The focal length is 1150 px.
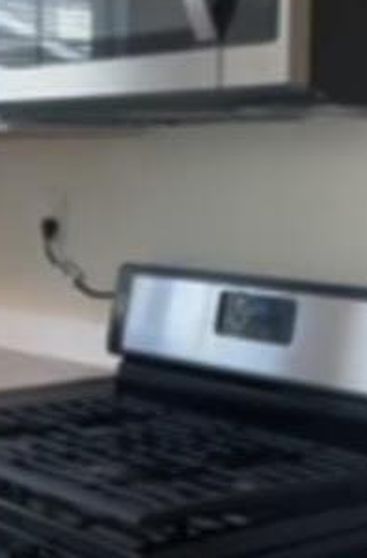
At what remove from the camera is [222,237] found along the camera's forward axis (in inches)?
79.9

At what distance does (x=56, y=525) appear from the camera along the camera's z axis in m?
1.37

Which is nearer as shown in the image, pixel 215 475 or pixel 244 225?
pixel 215 475

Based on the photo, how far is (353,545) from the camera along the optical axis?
1467mm

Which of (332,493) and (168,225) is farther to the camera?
(168,225)

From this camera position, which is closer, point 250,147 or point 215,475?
point 215,475

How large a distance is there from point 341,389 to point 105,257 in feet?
2.46

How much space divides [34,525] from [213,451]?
13.7 inches

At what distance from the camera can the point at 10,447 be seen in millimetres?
1647

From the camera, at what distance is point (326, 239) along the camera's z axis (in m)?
1.84

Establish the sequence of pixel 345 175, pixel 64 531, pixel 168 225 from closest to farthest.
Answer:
1. pixel 64 531
2. pixel 345 175
3. pixel 168 225

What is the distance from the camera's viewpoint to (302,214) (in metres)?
1.88

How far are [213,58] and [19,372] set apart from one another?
1.00 m

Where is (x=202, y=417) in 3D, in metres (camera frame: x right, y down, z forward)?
(0.03, 0.23, 1.90)

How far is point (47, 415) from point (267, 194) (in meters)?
0.52

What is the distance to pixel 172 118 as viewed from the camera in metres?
1.87

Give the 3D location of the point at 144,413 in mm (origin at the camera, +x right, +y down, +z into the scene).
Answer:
(-65, 225, 1921)

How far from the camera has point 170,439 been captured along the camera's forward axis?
173 centimetres

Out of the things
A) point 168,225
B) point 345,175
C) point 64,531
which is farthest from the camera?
point 168,225

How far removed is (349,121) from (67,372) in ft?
2.66

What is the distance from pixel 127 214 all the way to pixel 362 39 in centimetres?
86

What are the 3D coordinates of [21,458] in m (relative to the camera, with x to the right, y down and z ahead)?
(-0.22, 0.25, 1.58)

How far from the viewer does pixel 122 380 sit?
2.07 meters
